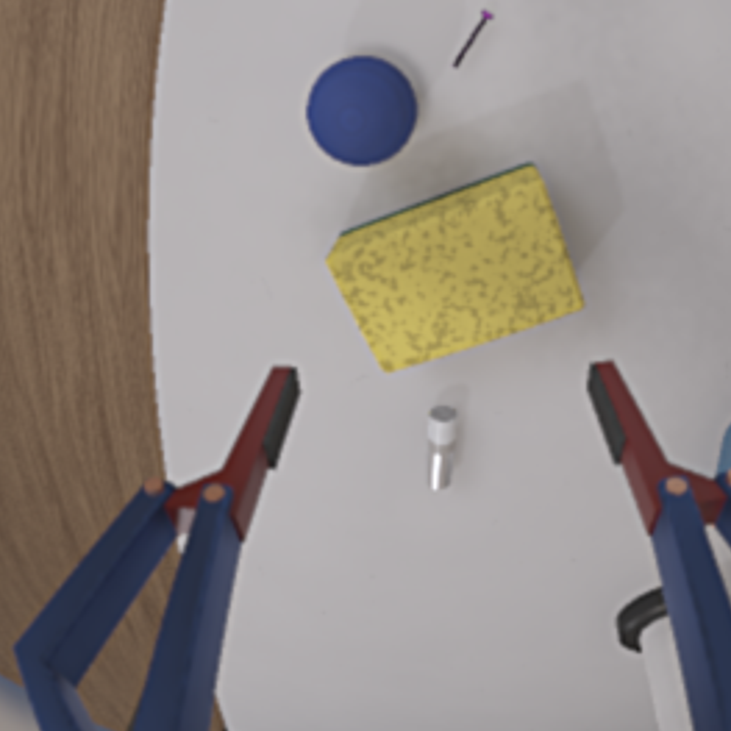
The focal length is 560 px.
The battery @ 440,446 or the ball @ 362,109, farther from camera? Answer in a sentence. Between the battery @ 440,446 and the ball @ 362,109, the more distant from the lens is the battery.
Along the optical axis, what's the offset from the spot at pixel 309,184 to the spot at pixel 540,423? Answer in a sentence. Along the viewing axis, the spot at pixel 540,423 lies beyond the spot at pixel 309,184 by 0.054 m.
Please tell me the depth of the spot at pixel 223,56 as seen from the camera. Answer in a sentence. From where the picture was taken, the spot at pixel 223,56 is about 0.210 m away.
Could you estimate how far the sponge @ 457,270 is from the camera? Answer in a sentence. The range from the camera to the sponge @ 457,270 is 0.215 m.
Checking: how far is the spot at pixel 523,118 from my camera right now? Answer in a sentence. The depth of the spot at pixel 523,118 is 0.204 m.
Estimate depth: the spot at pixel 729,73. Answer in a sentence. Looking through the camera, the spot at pixel 729,73 is about 0.176 m away.
